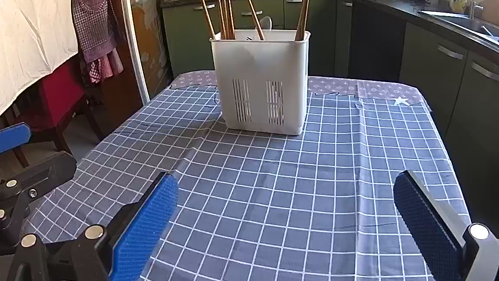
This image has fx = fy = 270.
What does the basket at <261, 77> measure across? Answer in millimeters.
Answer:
Around 139 mm, I'd say.
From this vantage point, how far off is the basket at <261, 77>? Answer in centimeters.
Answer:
I'd say 39.2 cm.
